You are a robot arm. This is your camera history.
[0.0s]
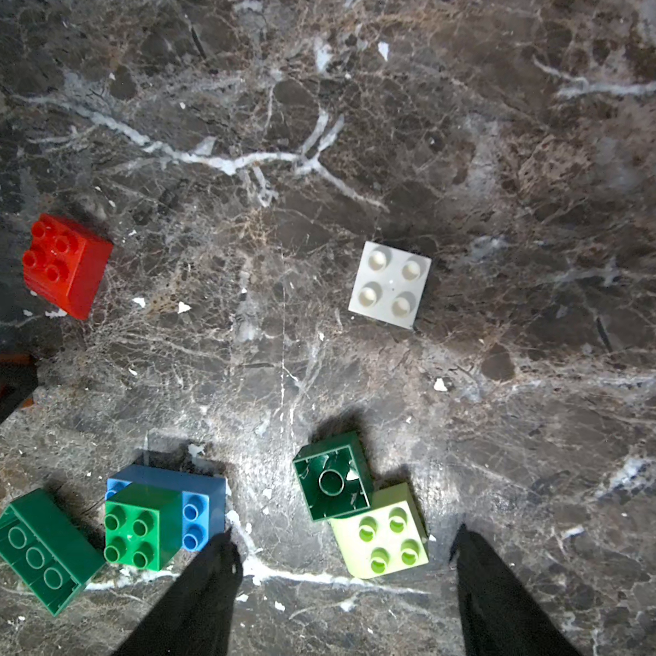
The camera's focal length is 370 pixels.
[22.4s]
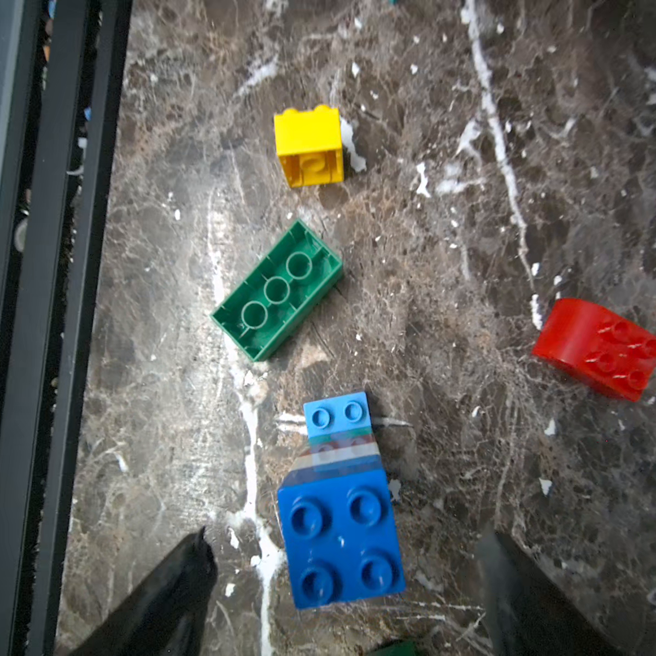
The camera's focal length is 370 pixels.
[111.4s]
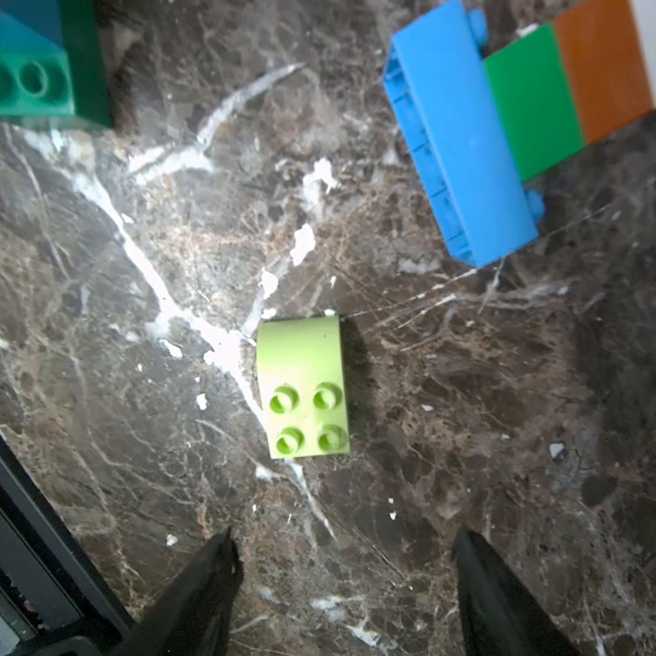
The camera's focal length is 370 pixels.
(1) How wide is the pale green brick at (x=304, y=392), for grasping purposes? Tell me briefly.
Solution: Around 1.3 inches across.
